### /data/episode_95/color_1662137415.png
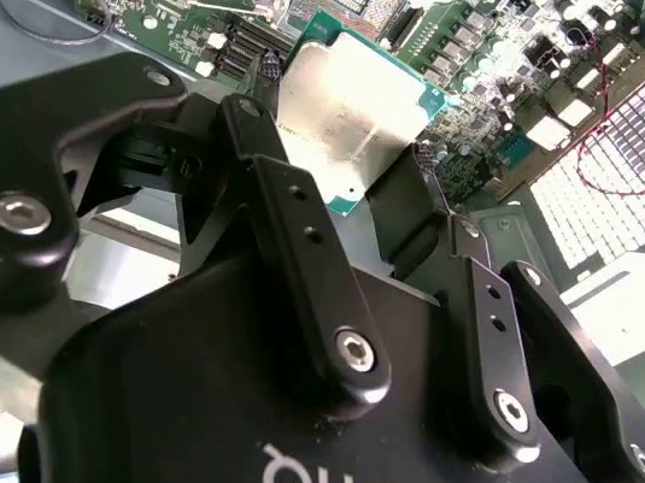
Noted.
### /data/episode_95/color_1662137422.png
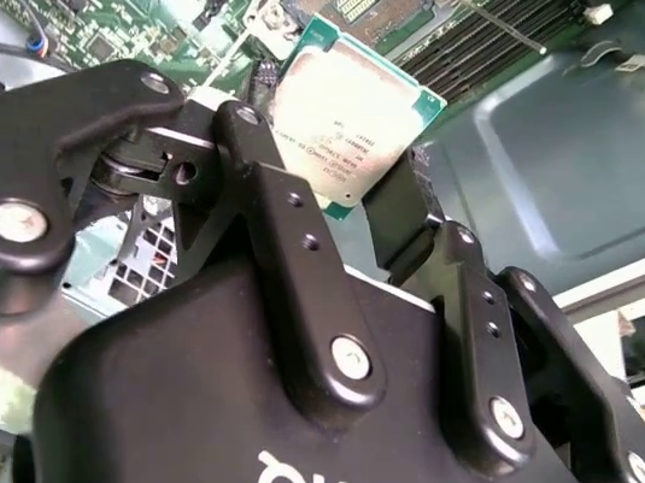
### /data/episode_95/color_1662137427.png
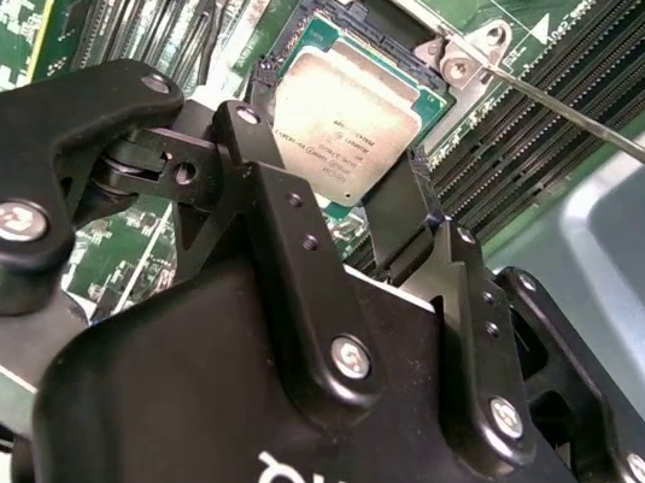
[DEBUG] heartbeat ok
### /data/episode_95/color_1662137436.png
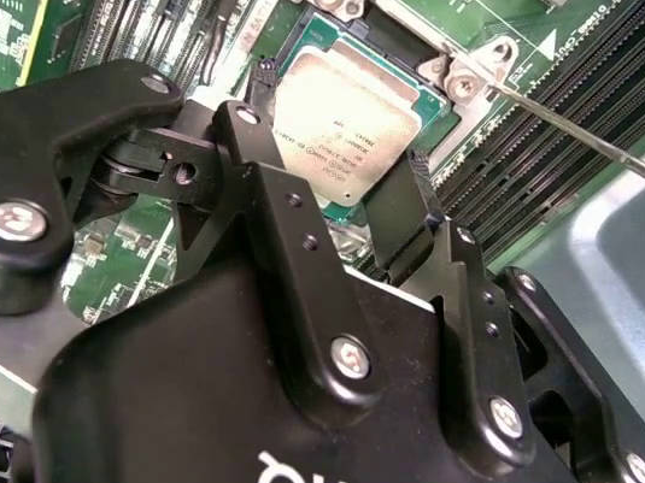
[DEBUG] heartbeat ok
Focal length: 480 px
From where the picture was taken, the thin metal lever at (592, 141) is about 10.4 cm away.
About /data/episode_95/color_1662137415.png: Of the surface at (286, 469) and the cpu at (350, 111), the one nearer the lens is the surface at (286, 469).
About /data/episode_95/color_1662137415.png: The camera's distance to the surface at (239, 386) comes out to 6.5 cm.
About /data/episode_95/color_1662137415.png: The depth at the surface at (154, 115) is 10.0 cm.
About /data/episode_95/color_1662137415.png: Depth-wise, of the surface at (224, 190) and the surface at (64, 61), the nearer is the surface at (224, 190).
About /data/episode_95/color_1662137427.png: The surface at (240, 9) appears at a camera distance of 13.6 cm.
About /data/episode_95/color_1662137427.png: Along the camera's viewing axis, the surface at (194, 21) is 13.8 cm out.
